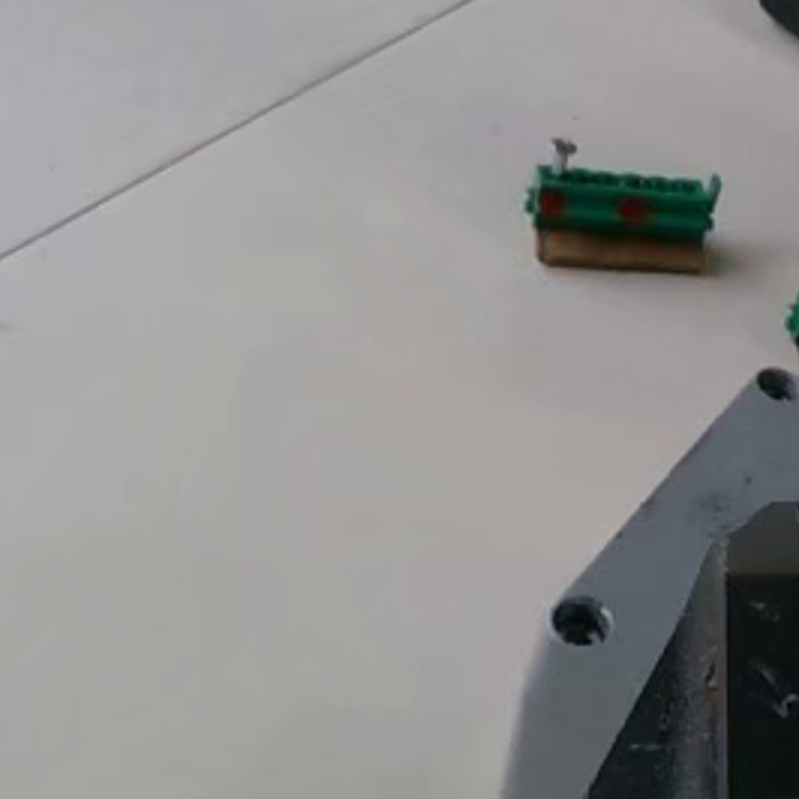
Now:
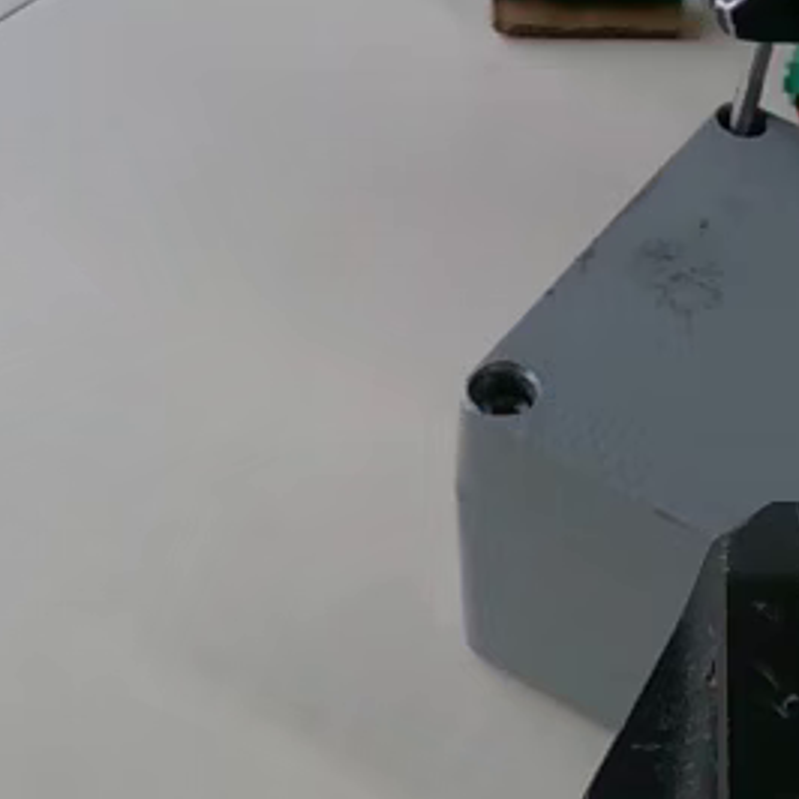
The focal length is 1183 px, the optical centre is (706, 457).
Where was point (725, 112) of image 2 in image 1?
[764, 378]
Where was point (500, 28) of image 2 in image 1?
[542, 258]
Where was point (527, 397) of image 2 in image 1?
[598, 629]
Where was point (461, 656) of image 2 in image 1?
out of view
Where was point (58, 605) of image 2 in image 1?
[129, 780]
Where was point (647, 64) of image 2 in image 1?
[667, 297]
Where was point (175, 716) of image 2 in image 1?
out of view
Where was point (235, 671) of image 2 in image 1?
out of view
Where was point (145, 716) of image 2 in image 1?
out of view
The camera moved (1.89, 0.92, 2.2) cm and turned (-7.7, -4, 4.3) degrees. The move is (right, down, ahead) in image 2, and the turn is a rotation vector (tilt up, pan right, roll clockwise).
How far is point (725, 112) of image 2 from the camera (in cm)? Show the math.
Same point in image 1: (764, 378)
Lens distortion: small
Corrected for the turn = (764, 378) rotated by (7.7, 4, -4.3) degrees = (837, 208)
Shift in x = 837 - 725 = 112 px
Pixels from centre = 837 - 706 = 131 px
Depth = (focal length * move right - pixels from centre * move ahead) / shift = (1183 * 1.89 - 131 * 2.2) / 112 = (2235.87 - 288.2) / 112 = 1947.67 / 112 = 17.4 cm
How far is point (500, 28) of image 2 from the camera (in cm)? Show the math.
Same point in image 1: (542, 258)
Lens distortion: small
Corrected for the turn = (542, 258) rotated by (7.7, 4, -4.3) degrees = (601, 102)
Shift in x = 601 - 500 = 101 px
Pixels from centre = 601 - 706 = -105 px
Depth = (focal length * move right - pixels from centre * move ahead) / shift = (1183 * 1.89 - (-105) * 2.2) / 101 = (2235.87 - (-231)) / 101 = 2466.87 / 101 = 24.4 cm
